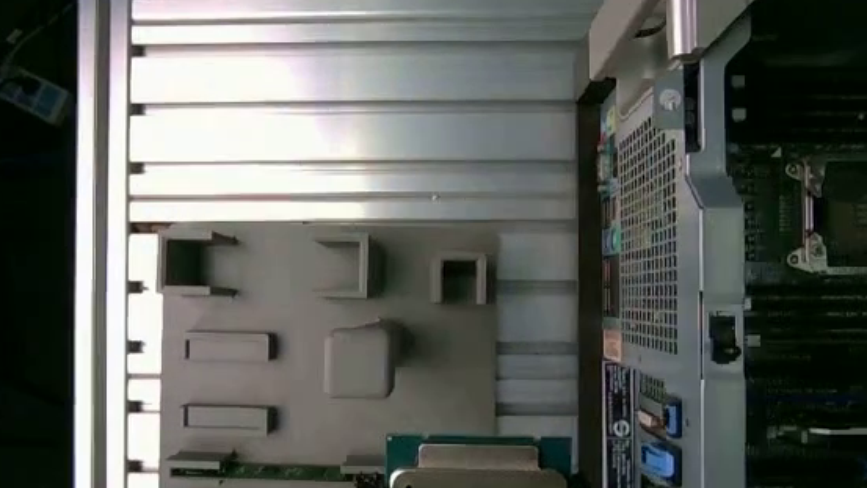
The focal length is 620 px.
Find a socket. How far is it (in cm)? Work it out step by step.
Position in the image: (49, 102)
Opposite edges: (7, 103), (24, 69)
Apparent size = sqrt((24 - 7)^2 + (103 - 69)^2) = 38 px
True size ≈ 7.6 cm
Depth = focal length * true size / apparent size = 620 * 7.6 / 38 = 124.0 cm
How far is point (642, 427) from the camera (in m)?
0.365
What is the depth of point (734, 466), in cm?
23.4
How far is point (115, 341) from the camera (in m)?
0.413
